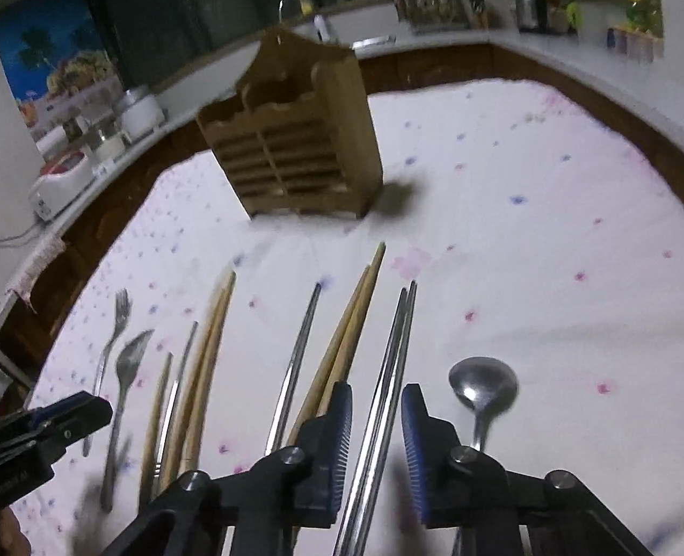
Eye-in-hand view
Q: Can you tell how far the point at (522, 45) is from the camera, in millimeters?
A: About 608 mm from the camera.
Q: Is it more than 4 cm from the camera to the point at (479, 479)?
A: yes
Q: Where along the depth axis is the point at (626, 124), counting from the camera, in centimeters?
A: It's roughly 30.2 cm from the lens.
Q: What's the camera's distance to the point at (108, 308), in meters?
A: About 0.335 m.
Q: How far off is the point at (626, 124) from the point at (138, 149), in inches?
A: Just about 61.0 in.
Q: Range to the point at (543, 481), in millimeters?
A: Looks like 60 mm.
